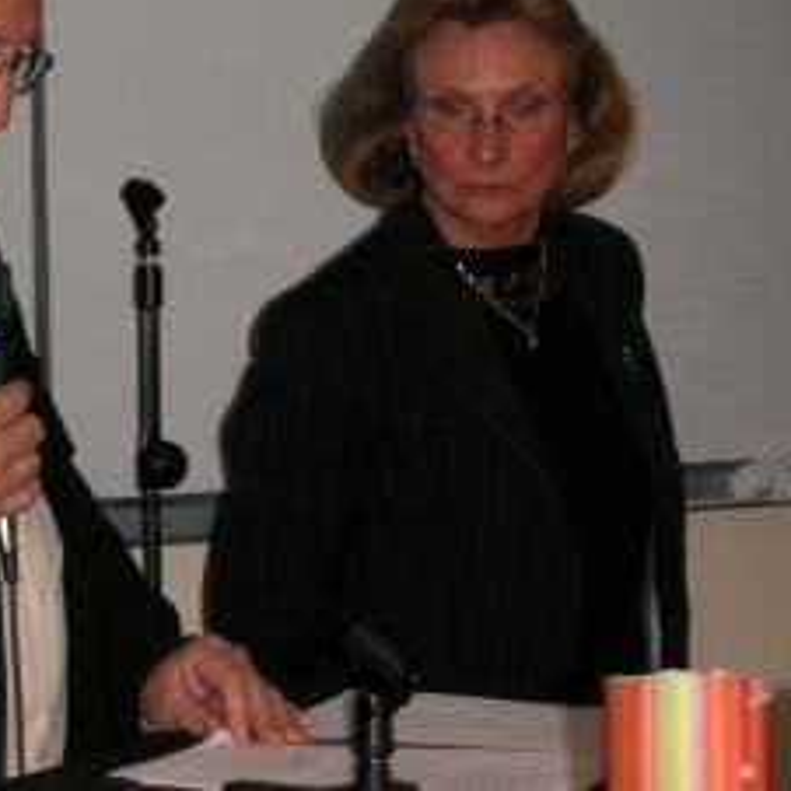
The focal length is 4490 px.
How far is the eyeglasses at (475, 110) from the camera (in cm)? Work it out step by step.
Opposite edges: (417, 112), (557, 107)
Physical size ~ 12.1 cm
Apparent size = sqrt((557 - 417)**2 + (112 - 107)**2) = 140 px
Depth = focal length * physical size / apparent size = 4490 * 12.1 / 140 = 388.1 cm
